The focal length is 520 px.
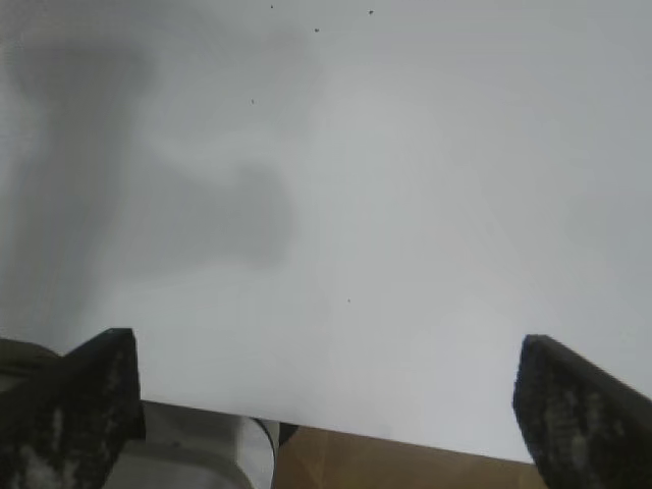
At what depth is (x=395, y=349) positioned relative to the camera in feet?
1.12

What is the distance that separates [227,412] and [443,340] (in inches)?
5.79

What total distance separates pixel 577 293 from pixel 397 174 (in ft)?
0.46

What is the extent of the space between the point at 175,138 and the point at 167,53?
0.189ft

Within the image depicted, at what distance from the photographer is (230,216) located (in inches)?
13.73

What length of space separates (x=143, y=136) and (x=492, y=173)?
0.24 m

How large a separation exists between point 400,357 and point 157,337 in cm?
15.9

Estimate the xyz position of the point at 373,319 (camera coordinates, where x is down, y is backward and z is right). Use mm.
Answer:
(57, -343, 29)

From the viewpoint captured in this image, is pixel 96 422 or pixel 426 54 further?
pixel 426 54

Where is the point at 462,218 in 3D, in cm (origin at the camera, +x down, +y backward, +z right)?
(-1.0, -34.8, 8.8)

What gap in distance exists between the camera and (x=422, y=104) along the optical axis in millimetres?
353

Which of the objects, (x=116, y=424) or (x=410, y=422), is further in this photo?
(x=410, y=422)

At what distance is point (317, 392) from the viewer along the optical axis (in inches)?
13.34

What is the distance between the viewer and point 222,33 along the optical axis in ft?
1.17

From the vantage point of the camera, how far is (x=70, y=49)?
1.167 ft

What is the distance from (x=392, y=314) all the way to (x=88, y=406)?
26.1 cm

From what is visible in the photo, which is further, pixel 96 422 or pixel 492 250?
pixel 492 250

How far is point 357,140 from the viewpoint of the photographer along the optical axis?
0.35m

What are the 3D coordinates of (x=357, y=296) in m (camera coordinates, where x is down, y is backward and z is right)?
(0.042, -0.344, 0.018)

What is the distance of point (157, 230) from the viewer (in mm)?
348

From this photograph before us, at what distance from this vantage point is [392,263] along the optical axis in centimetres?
34.6
